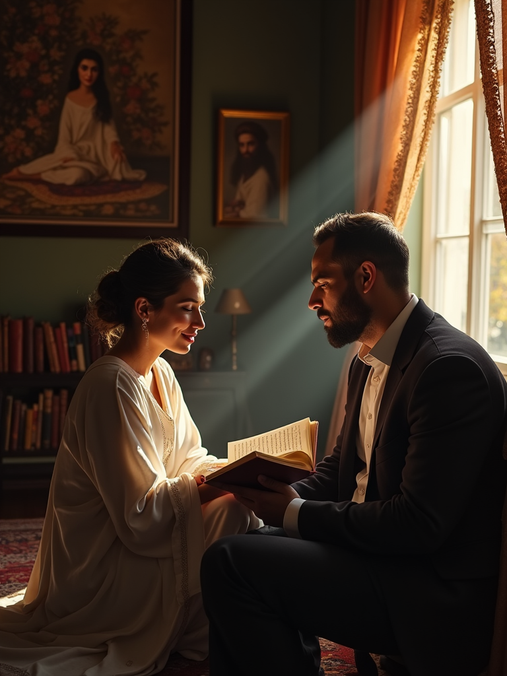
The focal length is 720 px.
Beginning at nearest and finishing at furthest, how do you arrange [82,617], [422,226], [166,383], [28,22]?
1. [82,617]
2. [166,383]
3. [422,226]
4. [28,22]

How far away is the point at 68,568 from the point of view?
2289mm

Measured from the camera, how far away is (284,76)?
16.9 feet

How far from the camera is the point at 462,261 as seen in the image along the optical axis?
3439 millimetres

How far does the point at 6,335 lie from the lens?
4582 millimetres

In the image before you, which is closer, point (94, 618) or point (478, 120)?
point (94, 618)

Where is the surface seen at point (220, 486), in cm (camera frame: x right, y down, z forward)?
(-10, 42, 206)

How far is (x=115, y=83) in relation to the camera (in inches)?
193

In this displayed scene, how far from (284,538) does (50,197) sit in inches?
144

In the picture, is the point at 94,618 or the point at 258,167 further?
the point at 258,167

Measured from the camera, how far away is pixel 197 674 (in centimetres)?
221

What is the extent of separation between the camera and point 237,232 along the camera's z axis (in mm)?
5168

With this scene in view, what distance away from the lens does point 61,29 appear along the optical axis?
478cm

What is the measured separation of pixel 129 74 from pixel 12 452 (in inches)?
104

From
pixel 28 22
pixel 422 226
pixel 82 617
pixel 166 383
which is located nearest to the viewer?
pixel 82 617

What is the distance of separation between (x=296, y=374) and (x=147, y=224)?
1528mm

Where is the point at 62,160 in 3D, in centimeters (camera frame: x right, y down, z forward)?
(-129, -120, 486)

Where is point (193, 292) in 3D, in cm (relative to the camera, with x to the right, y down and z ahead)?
(-21, -16, 256)

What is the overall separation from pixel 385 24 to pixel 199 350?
2.41m

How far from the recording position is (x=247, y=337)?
5.23 metres

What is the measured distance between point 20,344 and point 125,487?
2.67 m

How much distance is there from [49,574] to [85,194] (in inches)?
123

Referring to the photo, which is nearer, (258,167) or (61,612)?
(61,612)
